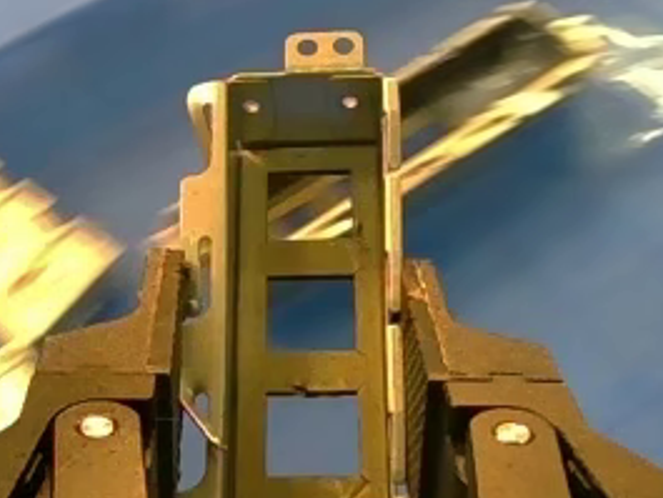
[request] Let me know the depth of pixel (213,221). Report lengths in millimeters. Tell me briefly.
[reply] From where the picture was taken, pixel (213,221) is about 153 millimetres away.
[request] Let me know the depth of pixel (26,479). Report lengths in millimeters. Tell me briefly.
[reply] From where the picture was taken, pixel (26,479) is about 102 millimetres away.
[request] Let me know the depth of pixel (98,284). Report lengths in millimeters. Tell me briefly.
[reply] From where the picture was taken, pixel (98,284) is about 292 millimetres away.
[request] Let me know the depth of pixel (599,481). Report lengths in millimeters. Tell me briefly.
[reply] From where the picture was taken, pixel (599,481) is about 104 millimetres away.
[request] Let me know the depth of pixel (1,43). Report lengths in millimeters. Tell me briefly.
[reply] From where the picture was taken, pixel (1,43) is about 354 millimetres away.
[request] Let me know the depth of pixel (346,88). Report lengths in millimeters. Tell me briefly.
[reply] From where the picture was taken, pixel (346,88) is about 162 millimetres away.
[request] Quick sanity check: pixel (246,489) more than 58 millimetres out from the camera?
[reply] yes
